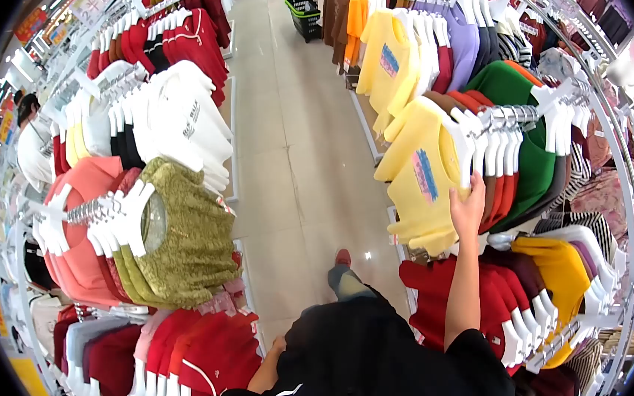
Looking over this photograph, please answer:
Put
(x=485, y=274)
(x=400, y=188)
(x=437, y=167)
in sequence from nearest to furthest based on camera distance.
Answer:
(x=485, y=274) → (x=437, y=167) → (x=400, y=188)

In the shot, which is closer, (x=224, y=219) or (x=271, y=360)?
(x=271, y=360)

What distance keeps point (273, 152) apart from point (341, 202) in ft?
2.106

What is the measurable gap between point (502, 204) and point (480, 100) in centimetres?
32.7

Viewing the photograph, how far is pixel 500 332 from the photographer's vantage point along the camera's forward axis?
0.375m

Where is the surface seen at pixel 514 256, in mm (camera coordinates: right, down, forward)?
(582, 175, 479)

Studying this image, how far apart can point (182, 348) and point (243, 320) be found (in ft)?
1.427

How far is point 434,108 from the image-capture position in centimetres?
52.4

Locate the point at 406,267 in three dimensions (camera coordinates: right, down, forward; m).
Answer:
(0.392, 0.306, 0.931)

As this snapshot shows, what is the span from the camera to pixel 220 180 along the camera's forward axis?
1036 mm

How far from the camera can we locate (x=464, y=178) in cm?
45.6

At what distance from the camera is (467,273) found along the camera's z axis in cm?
37.6

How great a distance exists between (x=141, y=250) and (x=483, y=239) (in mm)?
1069

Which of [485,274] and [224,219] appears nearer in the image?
[485,274]

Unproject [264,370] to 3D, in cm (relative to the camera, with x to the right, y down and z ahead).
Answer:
(-13.4, 43.1, 44.6)

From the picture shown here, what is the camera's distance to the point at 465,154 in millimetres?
433

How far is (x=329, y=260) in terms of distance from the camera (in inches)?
58.04

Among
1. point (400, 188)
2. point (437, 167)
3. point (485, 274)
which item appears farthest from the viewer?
point (400, 188)

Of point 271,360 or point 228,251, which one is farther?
point 228,251

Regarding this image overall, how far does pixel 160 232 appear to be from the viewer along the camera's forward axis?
1.865 ft

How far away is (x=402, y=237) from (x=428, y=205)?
0.912 ft

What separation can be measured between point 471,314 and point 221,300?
138.8 cm

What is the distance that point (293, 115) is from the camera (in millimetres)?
1815
